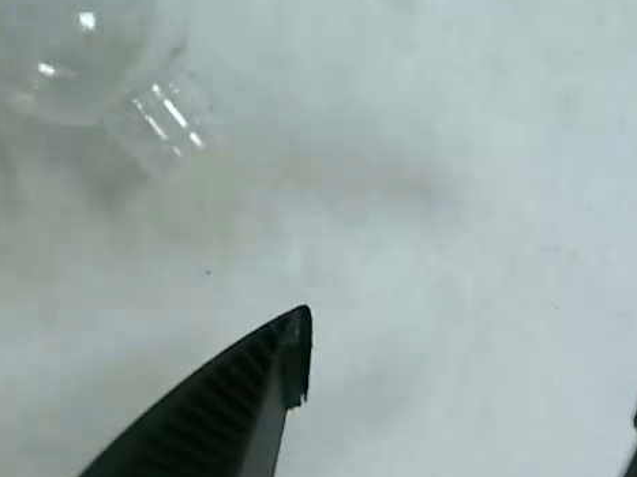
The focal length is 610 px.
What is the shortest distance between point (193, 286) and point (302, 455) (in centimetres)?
5.3

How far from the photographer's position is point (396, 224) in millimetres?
156

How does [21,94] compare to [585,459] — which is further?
[585,459]

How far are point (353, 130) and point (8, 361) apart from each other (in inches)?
3.77

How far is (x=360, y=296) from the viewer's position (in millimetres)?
157

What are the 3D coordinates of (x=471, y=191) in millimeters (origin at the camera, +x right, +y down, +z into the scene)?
(40, -12, 158)

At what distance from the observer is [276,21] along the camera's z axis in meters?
0.140

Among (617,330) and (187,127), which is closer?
(187,127)

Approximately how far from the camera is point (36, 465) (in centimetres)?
14.7

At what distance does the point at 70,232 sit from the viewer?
0.466 feet

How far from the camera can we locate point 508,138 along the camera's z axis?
0.157 meters

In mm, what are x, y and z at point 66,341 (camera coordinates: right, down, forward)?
(-58, 24, 146)

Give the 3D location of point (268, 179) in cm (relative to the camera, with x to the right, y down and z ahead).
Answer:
(-1.2, -1.4, 14.8)

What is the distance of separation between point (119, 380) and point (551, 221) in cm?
11.8

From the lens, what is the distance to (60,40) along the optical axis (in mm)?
133

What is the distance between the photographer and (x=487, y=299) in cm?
16.4

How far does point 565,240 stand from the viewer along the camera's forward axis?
166mm

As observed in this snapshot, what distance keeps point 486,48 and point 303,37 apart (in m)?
0.046

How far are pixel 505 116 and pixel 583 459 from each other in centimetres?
10.4

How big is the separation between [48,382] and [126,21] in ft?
0.272
